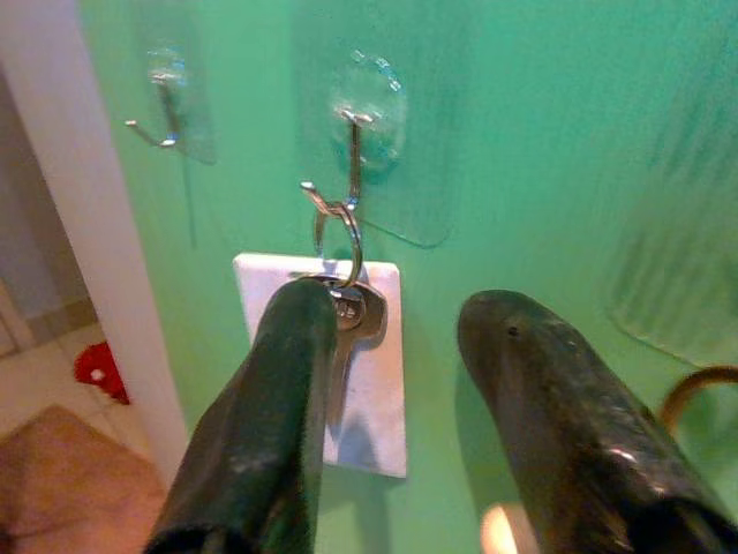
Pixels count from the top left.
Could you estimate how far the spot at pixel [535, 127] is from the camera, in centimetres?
9 centimetres
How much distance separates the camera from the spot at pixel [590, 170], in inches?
3 inches
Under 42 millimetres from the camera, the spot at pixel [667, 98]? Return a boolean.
false
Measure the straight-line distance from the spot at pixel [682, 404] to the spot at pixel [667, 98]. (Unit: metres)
0.05 metres
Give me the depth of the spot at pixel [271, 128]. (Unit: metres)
0.14 metres
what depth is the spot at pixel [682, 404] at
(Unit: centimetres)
8 centimetres
